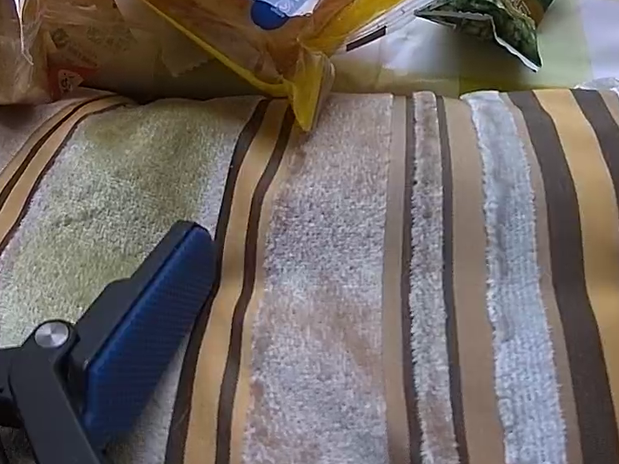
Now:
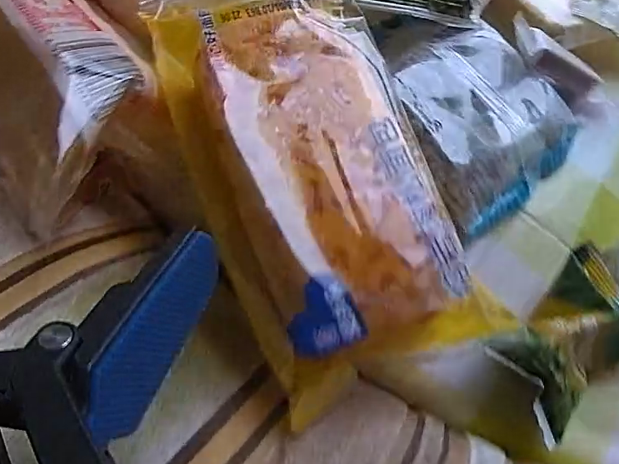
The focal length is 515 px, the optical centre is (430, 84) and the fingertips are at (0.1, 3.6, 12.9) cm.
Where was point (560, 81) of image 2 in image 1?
out of view
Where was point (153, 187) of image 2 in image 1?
[103, 59]
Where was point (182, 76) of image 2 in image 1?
out of view
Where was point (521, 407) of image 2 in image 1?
[487, 52]
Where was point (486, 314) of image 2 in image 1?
out of view
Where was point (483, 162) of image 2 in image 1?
out of view
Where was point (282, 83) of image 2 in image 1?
out of view
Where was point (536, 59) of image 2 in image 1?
out of view
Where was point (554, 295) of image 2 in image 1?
out of view
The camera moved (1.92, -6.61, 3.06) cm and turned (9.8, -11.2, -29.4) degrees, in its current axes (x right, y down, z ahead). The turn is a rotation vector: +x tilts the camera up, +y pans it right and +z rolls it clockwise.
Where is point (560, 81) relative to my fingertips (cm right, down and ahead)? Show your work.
Match in image 1: out of view, so can't triangulate
Depth ≈ 22.8 cm
Right of the camera = (x - centre x) · depth / focal length = (560 - 430) · 22.8 / 515 = 5.8 cm
Down from the camera = (y - centre y) · depth / focal length = (81 - 84) · 22.8 / 515 = -0.1 cm
From the fingertips = (right, down, depth) - fingertips = (5.8, -0.1, 22.8) - (0.1, 3.6, 12.9) = (5.7, -3.7, 9.9) cm
Between the fingers? no
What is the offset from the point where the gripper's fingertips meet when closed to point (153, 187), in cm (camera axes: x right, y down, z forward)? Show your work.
Match in image 1: (103, 59)
Lens distortion: too large to triangulate
Depth ≈ 15.0 cm
Right of the camera ≈ -9.2 cm
Down from the camera ≈ 3.4 cm
From the fingertips = (right, down, depth) - fingertips = (-9.2, 3.4, 15.0) - (0.1, 3.6, 12.9) = (-9.3, -0.2, 2.1) cm
Between the fingers? no
